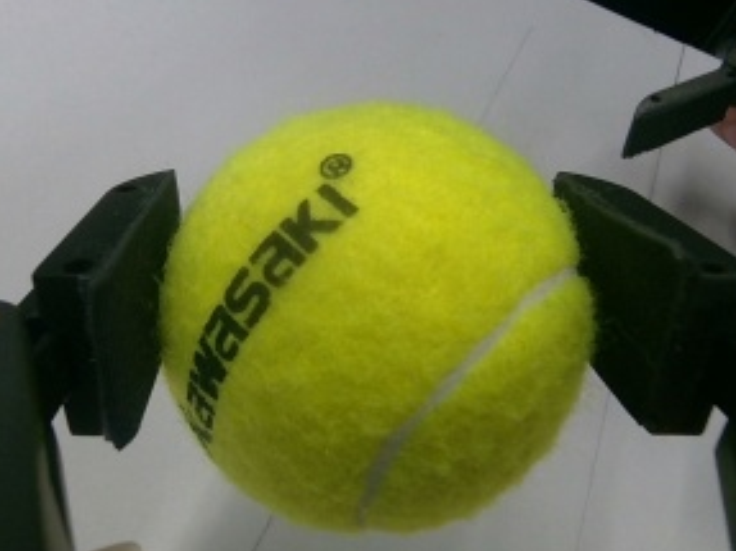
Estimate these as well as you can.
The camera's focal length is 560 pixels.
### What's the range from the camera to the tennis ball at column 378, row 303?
2.8 inches

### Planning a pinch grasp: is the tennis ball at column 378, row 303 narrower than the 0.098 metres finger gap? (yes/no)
Yes

